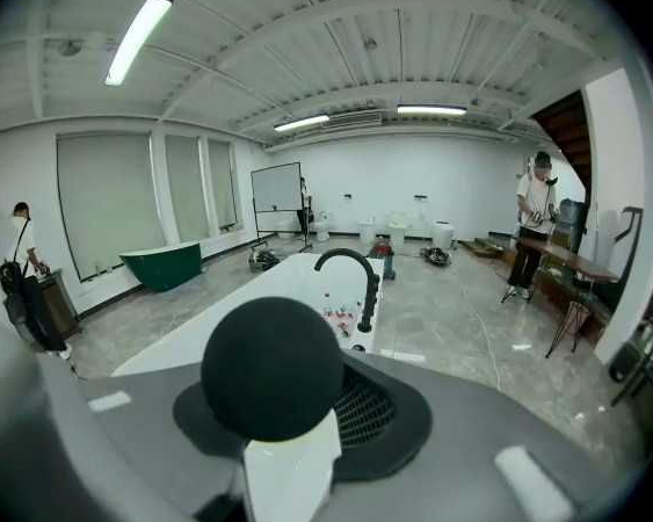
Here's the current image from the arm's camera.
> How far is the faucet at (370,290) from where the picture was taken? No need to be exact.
23 in
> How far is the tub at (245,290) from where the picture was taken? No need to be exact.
38 in
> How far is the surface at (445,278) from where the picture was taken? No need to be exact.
92 in
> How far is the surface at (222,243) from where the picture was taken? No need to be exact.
147 in
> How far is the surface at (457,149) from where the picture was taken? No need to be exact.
130 in
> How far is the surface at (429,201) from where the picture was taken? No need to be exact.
157 in
